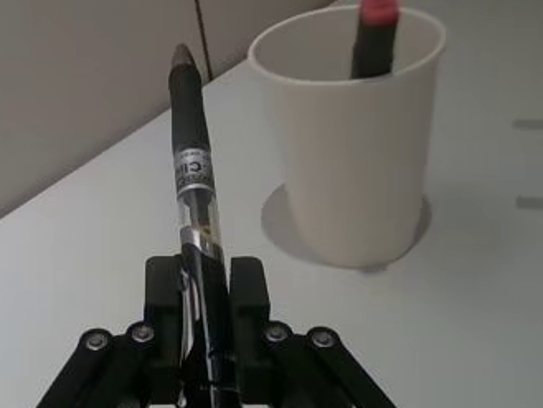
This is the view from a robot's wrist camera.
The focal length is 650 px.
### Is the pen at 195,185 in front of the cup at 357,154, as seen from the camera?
yep

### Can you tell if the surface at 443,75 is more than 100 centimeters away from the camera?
nope

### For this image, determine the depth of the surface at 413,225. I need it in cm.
34.2 centimeters

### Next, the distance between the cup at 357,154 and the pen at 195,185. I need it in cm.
12.0 centimeters

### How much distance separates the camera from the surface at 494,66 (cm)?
50.7 centimeters

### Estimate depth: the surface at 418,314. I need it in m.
0.319 meters

